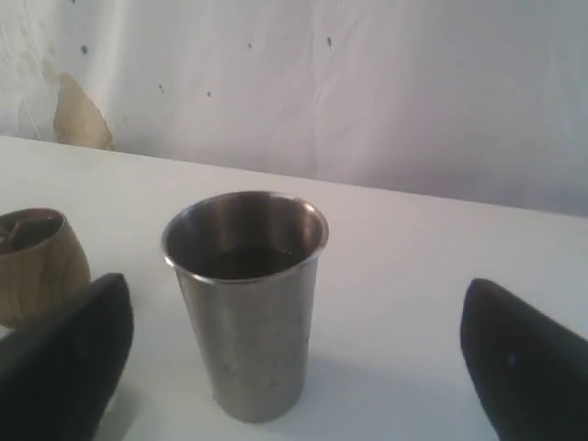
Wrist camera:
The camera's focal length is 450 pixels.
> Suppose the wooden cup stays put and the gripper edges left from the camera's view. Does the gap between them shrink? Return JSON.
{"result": "yes"}
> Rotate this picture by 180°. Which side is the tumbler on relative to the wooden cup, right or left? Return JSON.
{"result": "left"}
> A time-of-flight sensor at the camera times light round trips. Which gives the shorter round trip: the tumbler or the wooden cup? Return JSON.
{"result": "the tumbler"}
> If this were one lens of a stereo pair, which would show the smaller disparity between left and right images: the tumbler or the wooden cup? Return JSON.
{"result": "the wooden cup"}
